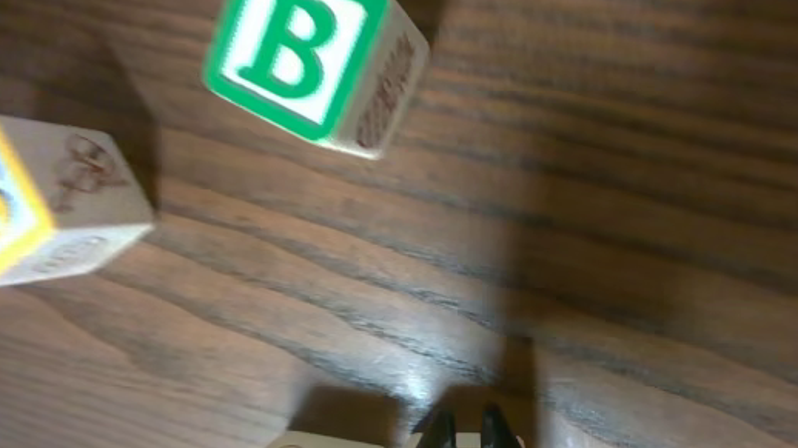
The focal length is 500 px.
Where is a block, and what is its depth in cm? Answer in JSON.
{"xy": [59, 213], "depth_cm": 11.1}
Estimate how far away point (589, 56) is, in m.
0.11
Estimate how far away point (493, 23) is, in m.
0.11
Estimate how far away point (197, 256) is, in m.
0.14
